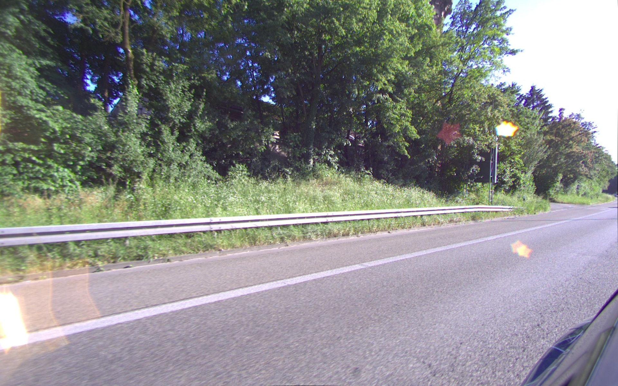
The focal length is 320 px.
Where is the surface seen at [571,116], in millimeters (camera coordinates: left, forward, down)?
(-37513, 44935, -9903)

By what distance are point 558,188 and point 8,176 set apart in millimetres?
57602

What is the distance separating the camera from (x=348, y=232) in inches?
426

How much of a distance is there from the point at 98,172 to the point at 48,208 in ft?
6.85

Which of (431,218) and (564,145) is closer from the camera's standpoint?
(431,218)

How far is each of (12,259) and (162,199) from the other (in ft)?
14.4

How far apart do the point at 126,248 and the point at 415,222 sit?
10.9 metres

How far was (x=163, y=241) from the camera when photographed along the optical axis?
7333mm

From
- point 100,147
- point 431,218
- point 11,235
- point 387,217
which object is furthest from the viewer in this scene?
point 431,218

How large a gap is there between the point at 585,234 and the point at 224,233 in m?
12.9

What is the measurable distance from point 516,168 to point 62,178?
3695 cm

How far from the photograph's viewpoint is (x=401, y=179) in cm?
2098

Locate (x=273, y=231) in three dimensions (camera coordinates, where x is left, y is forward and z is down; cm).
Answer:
(91, 915, 117)

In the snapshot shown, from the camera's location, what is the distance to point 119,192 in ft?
33.5

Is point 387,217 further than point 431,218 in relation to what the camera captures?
No

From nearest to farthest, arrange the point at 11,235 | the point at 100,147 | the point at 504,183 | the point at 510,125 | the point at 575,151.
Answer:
the point at 11,235
the point at 100,147
the point at 510,125
the point at 504,183
the point at 575,151

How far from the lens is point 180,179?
11099 millimetres

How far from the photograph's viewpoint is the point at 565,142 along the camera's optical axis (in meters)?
44.7

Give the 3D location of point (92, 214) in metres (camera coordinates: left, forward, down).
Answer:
(5.74, 8.61, 0.65)

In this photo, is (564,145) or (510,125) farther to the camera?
(564,145)

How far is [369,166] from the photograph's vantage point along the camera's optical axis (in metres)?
19.3

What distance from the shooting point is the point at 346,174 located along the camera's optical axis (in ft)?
61.0

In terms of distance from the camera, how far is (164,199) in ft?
33.8
